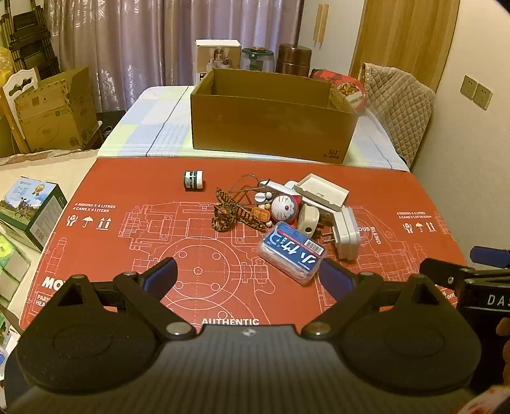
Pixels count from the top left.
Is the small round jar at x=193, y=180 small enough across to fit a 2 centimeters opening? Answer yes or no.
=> No
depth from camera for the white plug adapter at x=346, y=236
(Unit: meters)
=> The white plug adapter at x=346, y=236 sits about 0.298 meters away.
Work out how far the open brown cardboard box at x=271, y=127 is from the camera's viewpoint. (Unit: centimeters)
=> It's 45.4 centimeters away.
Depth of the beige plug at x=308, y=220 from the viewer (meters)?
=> Roughly 0.329 meters.
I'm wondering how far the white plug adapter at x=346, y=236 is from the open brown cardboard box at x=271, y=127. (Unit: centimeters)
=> It's about 26.2 centimeters.
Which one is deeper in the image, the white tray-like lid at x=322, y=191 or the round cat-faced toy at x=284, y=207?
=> The white tray-like lid is more distant.
